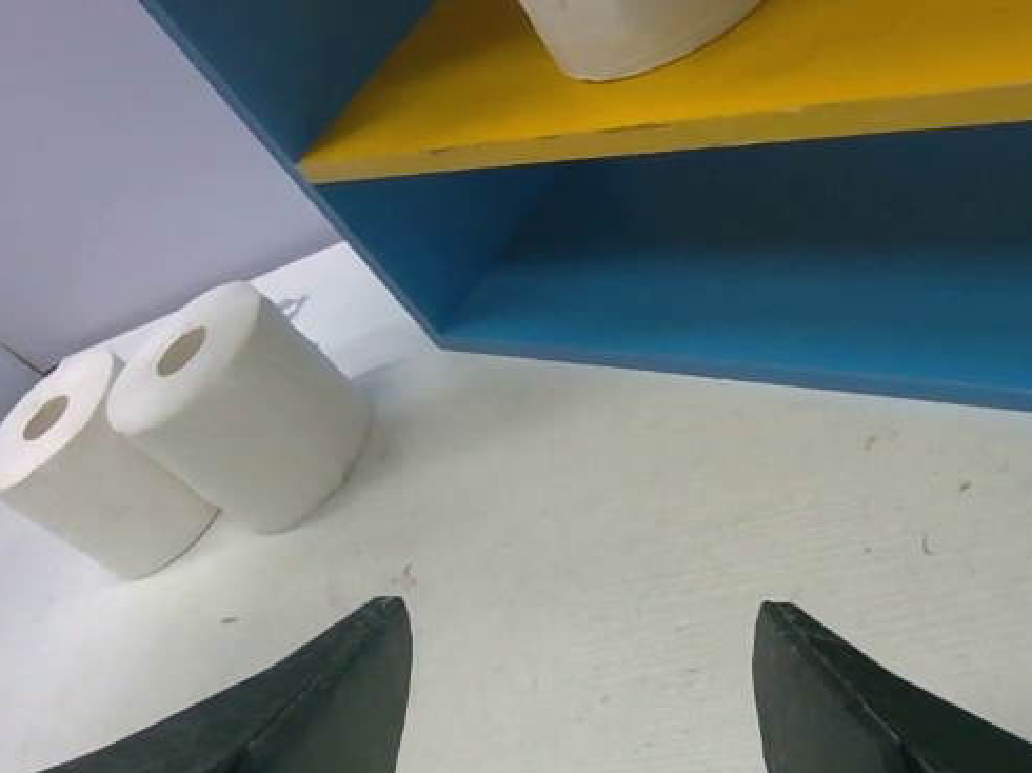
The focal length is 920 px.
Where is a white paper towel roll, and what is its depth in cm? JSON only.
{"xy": [588, 47], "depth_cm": 33.9}
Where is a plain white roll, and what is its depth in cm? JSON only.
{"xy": [62, 468], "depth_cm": 51.8}
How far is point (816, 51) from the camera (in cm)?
29.5
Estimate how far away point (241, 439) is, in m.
0.493
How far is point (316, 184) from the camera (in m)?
0.478
